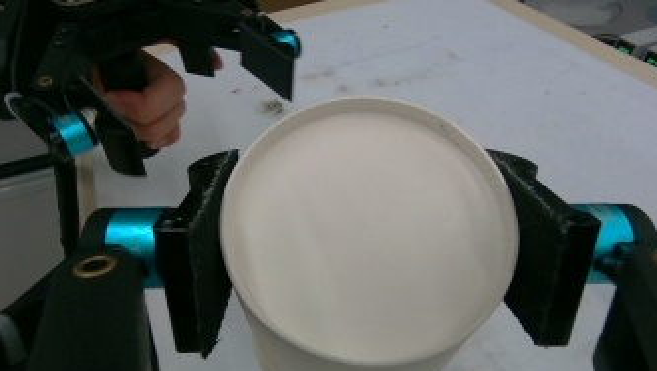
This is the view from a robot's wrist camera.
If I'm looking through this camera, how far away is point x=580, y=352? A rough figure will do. Roughly 0.23 m.
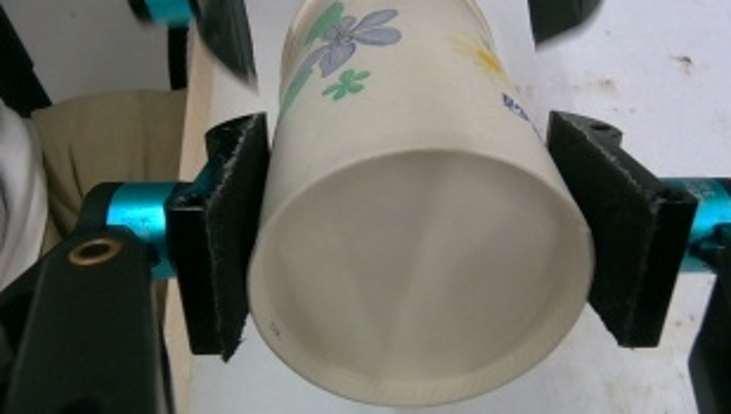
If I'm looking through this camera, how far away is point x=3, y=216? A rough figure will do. Roughly 0.29 m.
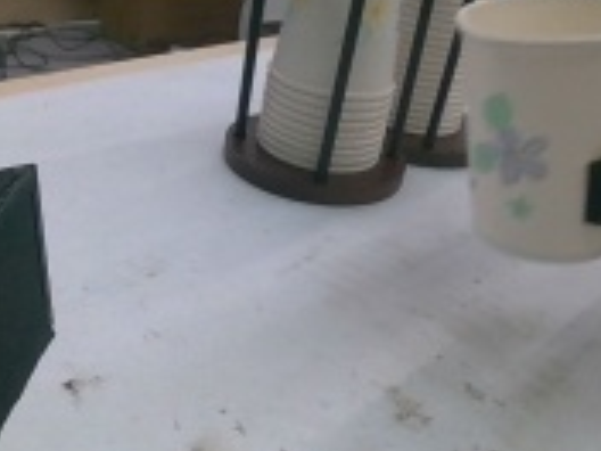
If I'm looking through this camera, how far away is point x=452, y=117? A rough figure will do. Roughly 0.49 m.
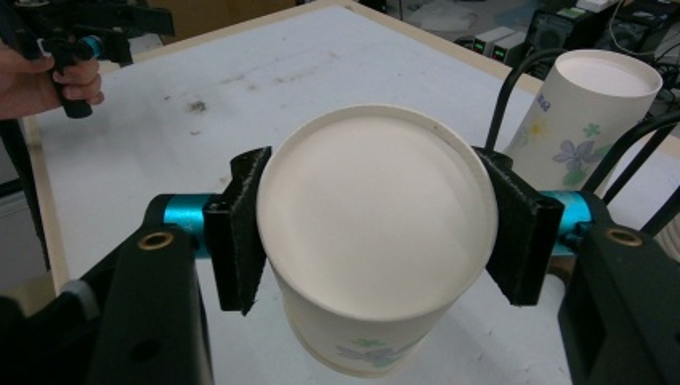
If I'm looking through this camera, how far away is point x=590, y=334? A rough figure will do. Roughly 0.07 m.
